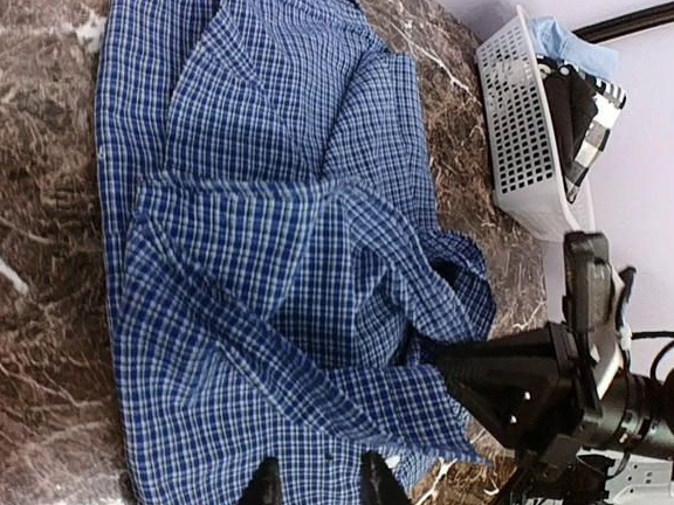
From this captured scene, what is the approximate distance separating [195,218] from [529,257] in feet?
1.889

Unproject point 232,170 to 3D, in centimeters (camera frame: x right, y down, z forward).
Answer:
(-5.6, -4.4, 20.7)

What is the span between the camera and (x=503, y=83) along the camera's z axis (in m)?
0.503

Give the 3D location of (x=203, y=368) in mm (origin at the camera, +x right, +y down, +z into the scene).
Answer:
(-59, 52, 166)

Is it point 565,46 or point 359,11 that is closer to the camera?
point 359,11

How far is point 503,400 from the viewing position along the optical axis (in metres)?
0.238

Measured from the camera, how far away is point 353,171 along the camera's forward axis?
0.286 m

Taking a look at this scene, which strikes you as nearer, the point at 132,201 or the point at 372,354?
the point at 132,201

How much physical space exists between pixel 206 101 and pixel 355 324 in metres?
0.151

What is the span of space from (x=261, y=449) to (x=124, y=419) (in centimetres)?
7.8

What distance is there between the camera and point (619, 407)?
0.651 feet

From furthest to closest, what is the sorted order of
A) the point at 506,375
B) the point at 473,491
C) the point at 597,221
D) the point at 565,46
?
the point at 597,221, the point at 565,46, the point at 473,491, the point at 506,375

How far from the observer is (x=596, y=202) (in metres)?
0.658

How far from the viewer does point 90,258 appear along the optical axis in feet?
0.527

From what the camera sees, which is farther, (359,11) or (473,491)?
(473,491)

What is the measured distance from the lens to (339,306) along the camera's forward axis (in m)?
0.200

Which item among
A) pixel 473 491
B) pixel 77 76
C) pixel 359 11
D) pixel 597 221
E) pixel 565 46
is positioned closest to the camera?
pixel 77 76

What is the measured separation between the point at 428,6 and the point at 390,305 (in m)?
0.451

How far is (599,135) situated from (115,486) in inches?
26.92

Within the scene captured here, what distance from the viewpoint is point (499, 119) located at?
0.508 m

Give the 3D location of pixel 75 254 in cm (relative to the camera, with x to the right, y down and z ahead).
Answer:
(-11.8, 0.0, 15.5)

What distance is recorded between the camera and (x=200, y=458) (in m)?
0.163

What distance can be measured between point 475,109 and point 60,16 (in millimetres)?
509
